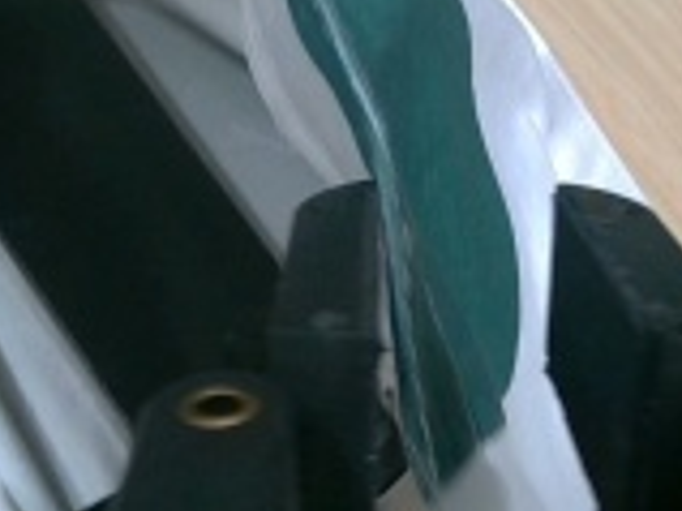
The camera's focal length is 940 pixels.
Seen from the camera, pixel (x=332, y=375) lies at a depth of 7.6 cm.
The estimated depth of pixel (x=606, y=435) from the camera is 8.5 cm.
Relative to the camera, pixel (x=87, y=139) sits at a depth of 21.6 cm.
